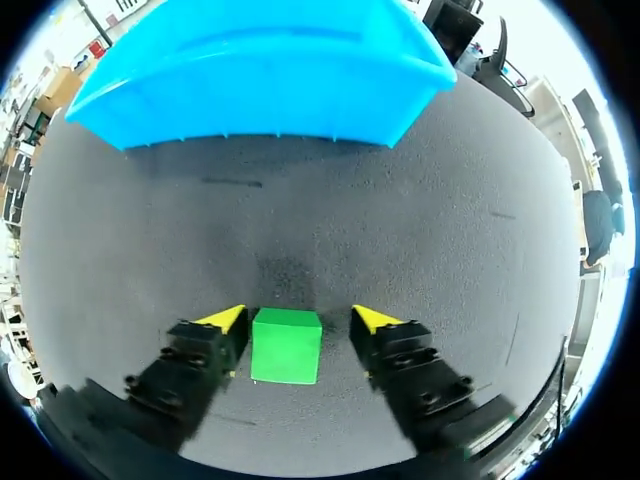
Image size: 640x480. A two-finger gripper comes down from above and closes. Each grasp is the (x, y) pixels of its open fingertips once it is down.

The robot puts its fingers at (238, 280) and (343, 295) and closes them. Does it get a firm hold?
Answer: No

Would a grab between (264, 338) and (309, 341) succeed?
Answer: No

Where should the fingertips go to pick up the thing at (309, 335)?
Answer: [[236, 334], [338, 342]]

